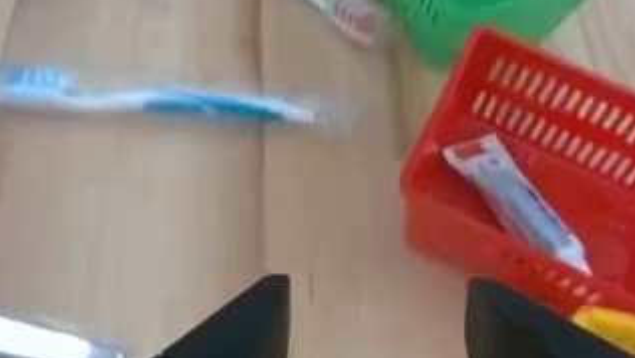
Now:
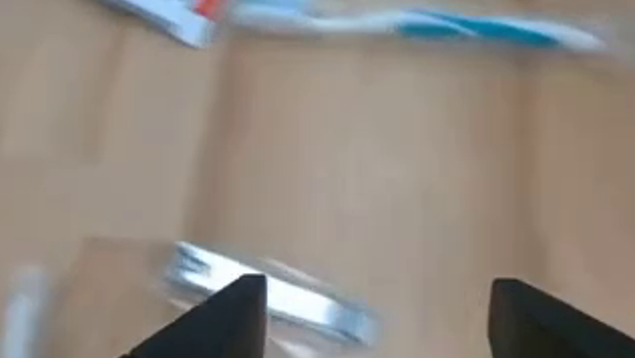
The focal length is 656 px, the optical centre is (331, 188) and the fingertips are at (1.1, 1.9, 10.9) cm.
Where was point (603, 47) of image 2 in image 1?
[317, 120]
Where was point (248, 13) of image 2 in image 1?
[8, 92]
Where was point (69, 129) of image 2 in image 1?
out of view
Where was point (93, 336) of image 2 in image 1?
out of view
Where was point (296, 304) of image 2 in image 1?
[56, 351]
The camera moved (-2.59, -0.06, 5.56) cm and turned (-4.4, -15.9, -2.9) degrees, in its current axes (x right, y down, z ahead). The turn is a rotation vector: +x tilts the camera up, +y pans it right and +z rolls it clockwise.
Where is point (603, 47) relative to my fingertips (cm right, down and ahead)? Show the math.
Match in image 1: (317, 120)
Lens distortion: small
Corrected for the turn = (317, 120) rotated by (4.4, 15.9, 2.9) degrees = (509, 69)
Shift in x = 509 - 603 = -94 px
Pixels from centre = 509 - 331 = 178 px
Depth = (focal length * move right - pixels from centre * move ahead) / shift = (656 * (-2.59) - 178 * 5.56) / (-94) = (-1699.04 - 989.68) / (-94) = -2688.72 / (-94) = 28.6 cm
Right of the camera ≈ 12.0 cm
Down from the camera ≈ -6.2 cm
Offset = (right, down, depth) - fingertips = (12.0, -6.2, 28.6) - (1.1, 1.9, 10.9) = (10.9, -8.1, 17.7) cm
Between the fingers? no
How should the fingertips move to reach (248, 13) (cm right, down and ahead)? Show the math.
Match in image 1: (8, 92)
Lens distortion: small, but the parallax is too slight for a reliable depth
Depth ≈ 29.4 cm
Right of the camera = (x - centre x) * depth / focal length = (248 - 331) * 29.4 / 656 = -3.7 cm
Down from the camera = (y - centre y) * depth / focal length = (13 - 188) * 29.4 / 656 = -7.8 cm
Offset = (right, down, depth) - fingertips = (-3.7, -7.8, 29.4) - (1.1, 1.9, 10.9) = (-4.8, -9.7, 18.5) cm
Between the fingers? no
